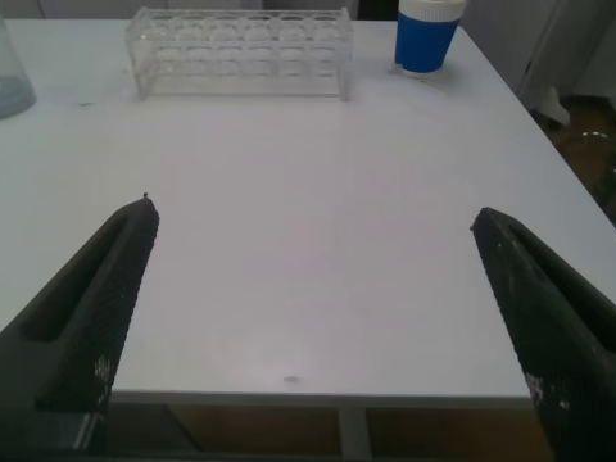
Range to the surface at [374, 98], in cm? 48.2
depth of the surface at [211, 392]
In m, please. 0.244
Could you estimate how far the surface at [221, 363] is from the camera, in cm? 25.5
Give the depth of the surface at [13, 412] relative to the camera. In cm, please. 5.9
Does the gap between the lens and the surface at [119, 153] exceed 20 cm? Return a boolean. True
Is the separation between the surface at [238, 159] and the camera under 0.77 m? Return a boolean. True
